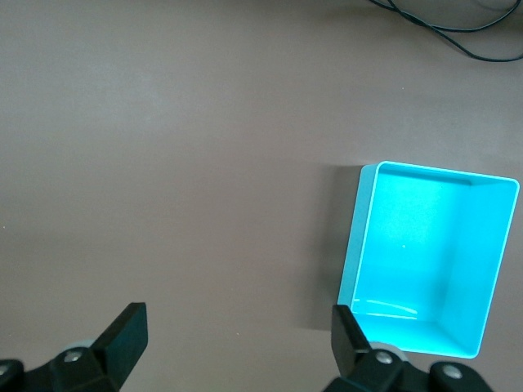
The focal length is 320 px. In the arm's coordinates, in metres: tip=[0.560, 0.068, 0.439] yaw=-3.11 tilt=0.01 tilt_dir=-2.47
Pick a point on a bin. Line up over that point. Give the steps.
Bin: pixel (359, 237)
Spot straight below the gripper: (253, 203)
Gap right in the picture ≈ 0.186 m
Gap up in the picture ≈ -0.055 m
Picture right, in the arm's axes = (cos(yaw), sin(yaw)) = (cos(-3.11), sin(-3.11)) = (-1.000, -0.032)
Picture up, in the arm's axes = (-sin(yaw), cos(yaw)) = (0.032, -1.000)
Move = gap right × picture right + gap up × picture up = 0.186 × (-1.000, -0.032) + (-0.055) × (0.032, -1.000) = (-0.188, 0.049) m
Target = tip + move = (0.560, 0.068) + (-0.188, 0.049) = (0.372, 0.117) m
Distance to move = √((-0.188)² + 0.049²) = 0.194 m
Lined up before moving (within 0.02 m)? 0.194 ≥ 0.02, so no
